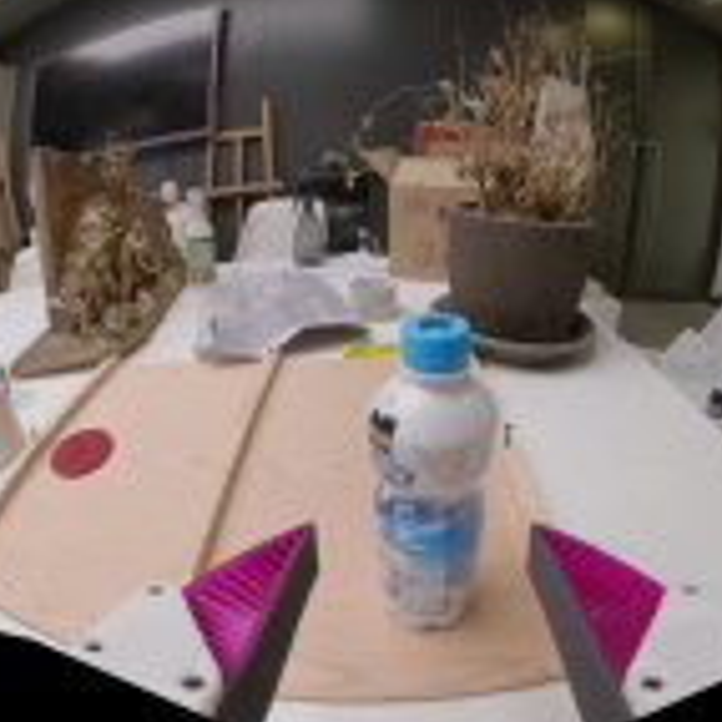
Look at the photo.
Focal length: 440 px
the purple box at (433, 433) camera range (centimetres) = not found
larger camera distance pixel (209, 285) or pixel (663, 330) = pixel (663, 330)
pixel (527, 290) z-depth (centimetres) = 56.0
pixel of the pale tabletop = (668, 436)
